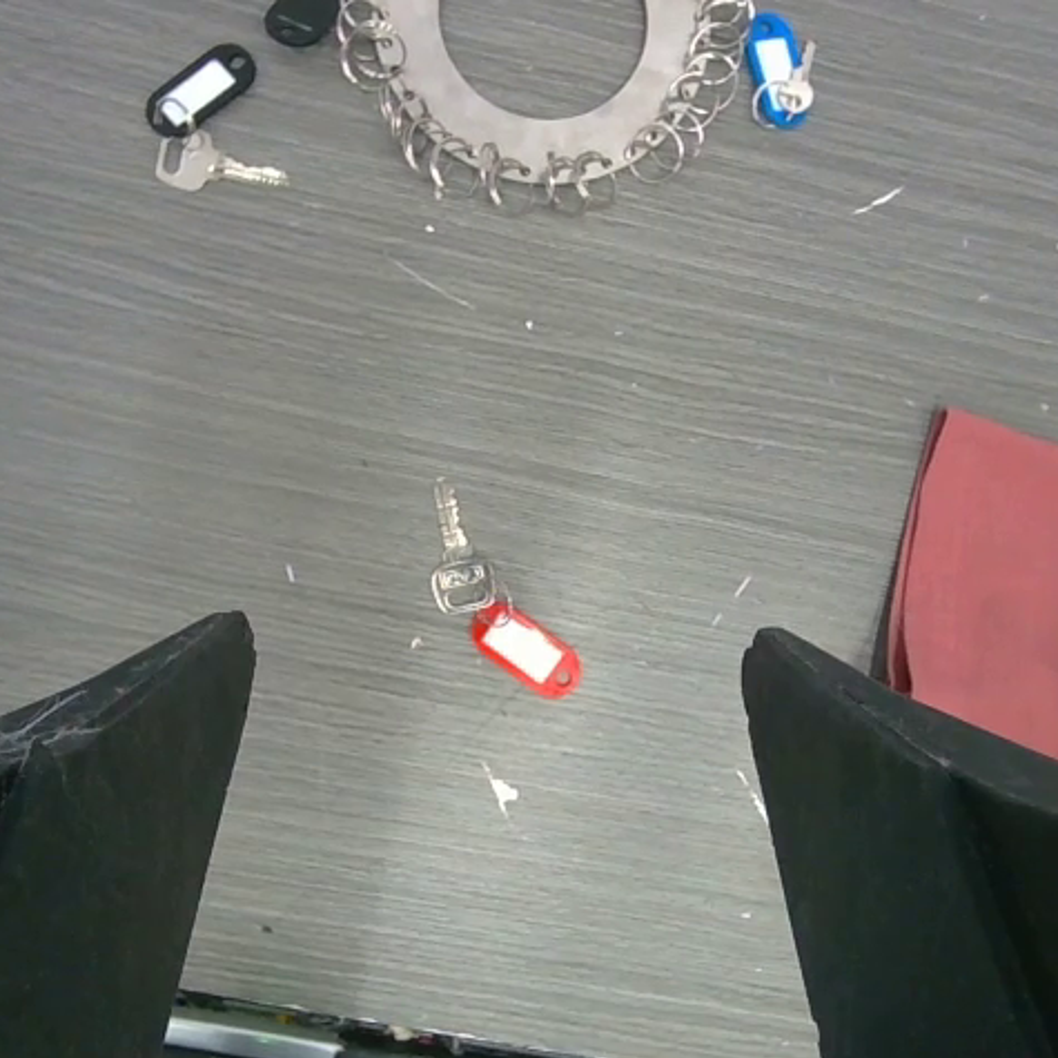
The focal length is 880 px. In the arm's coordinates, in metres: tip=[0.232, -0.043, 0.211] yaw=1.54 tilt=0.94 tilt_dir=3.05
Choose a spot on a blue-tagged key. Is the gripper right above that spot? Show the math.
Blue-tagged key: at (778, 65)
Spot straight below the gripper: (459, 609)
Error right in the image ≈ 0.128 m
Error up in the image ≈ 0.227 m
Image right, in the arm's axes = (cos(yaw), sin(yaw)) = (cos(1.54), sin(1.54)) = (0.031, 1.000)
Image up, in the arm's axes = (-sin(yaw), cos(yaw)) = (-1.000, 0.031)
Move = error right × image right + error up × image up = 0.128 × (0.031, 1.000) + 0.227 × (-1.000, 0.031) = (-0.223, 0.135) m
Goal = tip + move = (0.232, -0.043) + (-0.223, 0.135) = (0.009, 0.092) m
Length of the move = √((-0.223)² + 0.135²) = 0.261 m
Lined up (within 0.02 m)? 0.261 ≥ 0.02, so no
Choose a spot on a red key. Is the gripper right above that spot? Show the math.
Red key: at (504, 633)
Spot straight below the gripper: (459, 609)
Error right in the image ≈ 0.017 m
Error up in the image ≈ -0.009 m
Image right, in the arm's axes = (cos(yaw), sin(yaw)) = (cos(1.54), sin(1.54)) = (0.031, 1.000)
Image up, in the arm's axes = (-sin(yaw), cos(yaw)) = (-1.000, 0.031)
Move = error right × image right + error up × image up = 0.017 × (0.031, 1.000) + (-0.009) × (-1.000, 0.031) = (0.010, 0.017) m
Goal = tip + move = (0.232, -0.043) + (0.010, 0.017) = (0.242, -0.026) m
Length of the move = √(0.010² + 0.017²) = 0.01972 m
Lined up (within 0.02 m)? 0.01972 < 0.02, so yes
